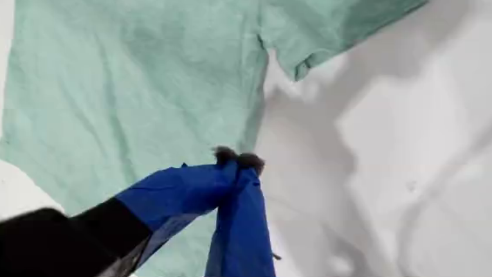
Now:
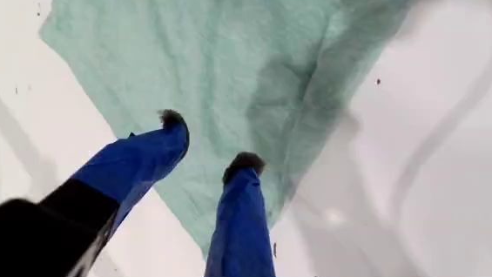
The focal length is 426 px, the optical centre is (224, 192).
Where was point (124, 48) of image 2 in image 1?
[56, 135]
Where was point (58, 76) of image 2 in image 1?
[17, 182]
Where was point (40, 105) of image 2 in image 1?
[10, 214]
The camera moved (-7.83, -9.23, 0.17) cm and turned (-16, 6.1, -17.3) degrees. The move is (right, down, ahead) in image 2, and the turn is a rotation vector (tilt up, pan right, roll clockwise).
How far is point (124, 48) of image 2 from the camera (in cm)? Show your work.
Match in image 1: (56, 135)
Lens distortion: small
With the camera's turn undone = (56, 135) rotated by (16, -6.1, 17.3) degrees = (29, -64)
Parallax in y = -64 - 48 = -112 px
Pixels from centre = -64 - 192 = -256 px
Depth = (focal length * move down - pixels from centre * move ahead) / parallax = (426 * (-9.23) - (-256) * 0.17) / (-112) = (-3931.98 - (-43.52)) / (-112) = -3888.46 / (-112) = 34.7 cm
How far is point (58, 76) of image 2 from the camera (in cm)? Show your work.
Match in image 1: (17, 182)
Lens distortion: small
With the camera's turn undone = (17, 182) rotated by (16, -6.1, 17.3) degrees = (-26, -23)
Parallax in y = -23 - 76 = -99 px
Pixels from centre = -23 - 192 = -215 px
Depth = (focal length * move down - pixels from centre * move ahead) / parallax = (426 * (-9.23) - (-215) * 0.17) / (-99) = (-3931.98 - (-36.55)) / (-99) = -3895.43 / (-99) = 39.3 cm
